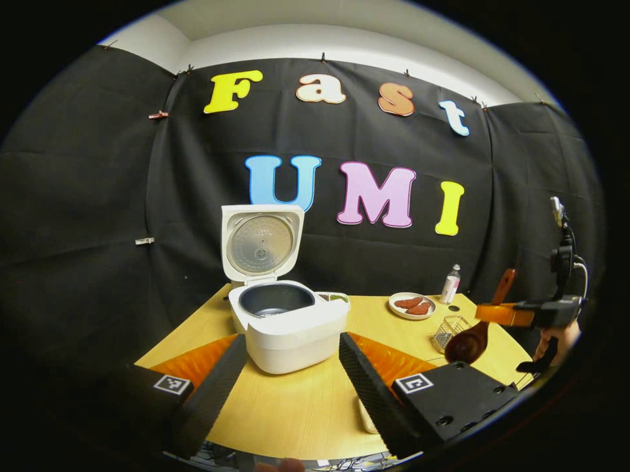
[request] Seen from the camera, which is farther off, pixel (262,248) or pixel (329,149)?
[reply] pixel (329,149)
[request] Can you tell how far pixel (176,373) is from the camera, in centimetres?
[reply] 6.9
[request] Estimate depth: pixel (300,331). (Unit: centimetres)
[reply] 35.0
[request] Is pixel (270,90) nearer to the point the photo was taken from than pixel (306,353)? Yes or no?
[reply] no
